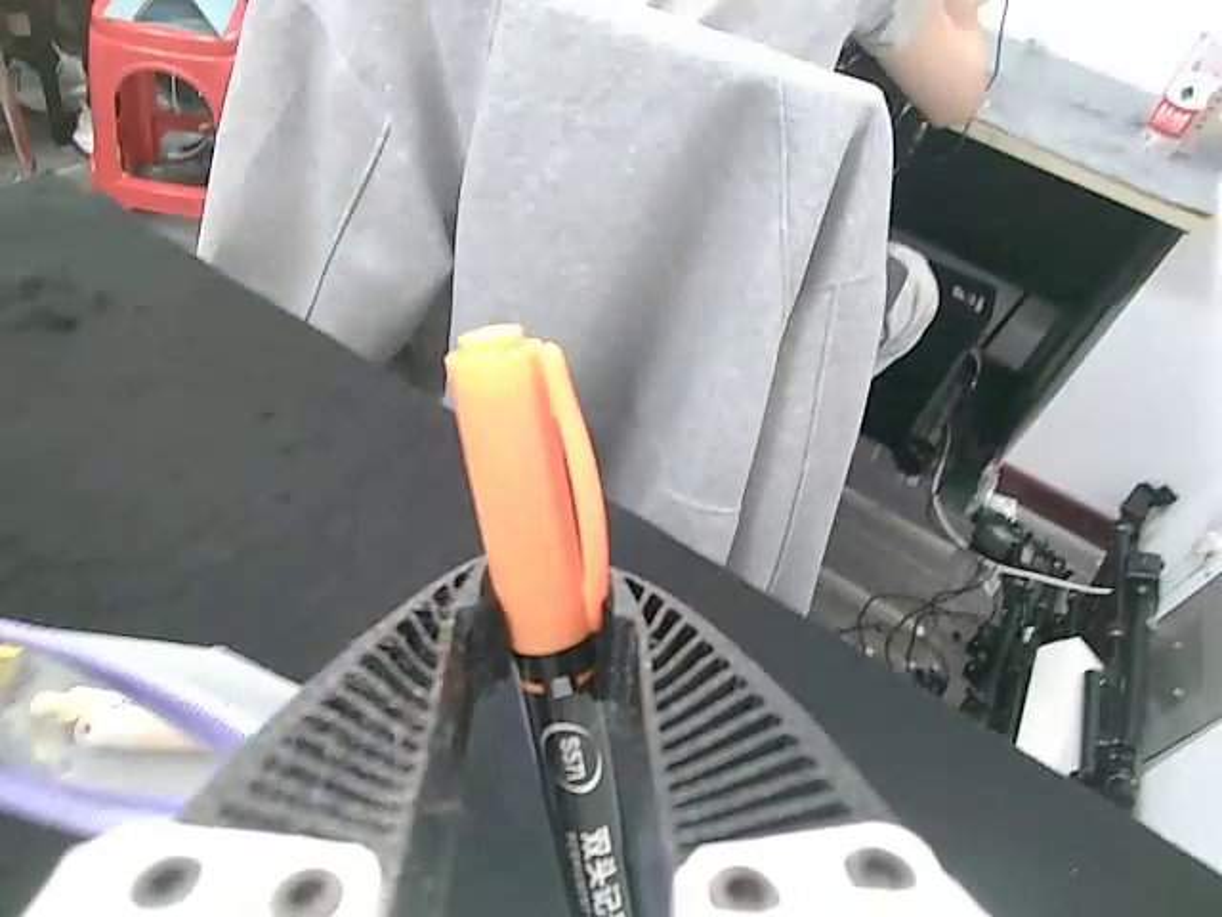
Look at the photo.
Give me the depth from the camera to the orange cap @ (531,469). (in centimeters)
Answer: 12.4
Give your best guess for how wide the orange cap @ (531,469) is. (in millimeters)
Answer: 19
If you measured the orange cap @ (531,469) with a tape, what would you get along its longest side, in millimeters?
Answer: 49
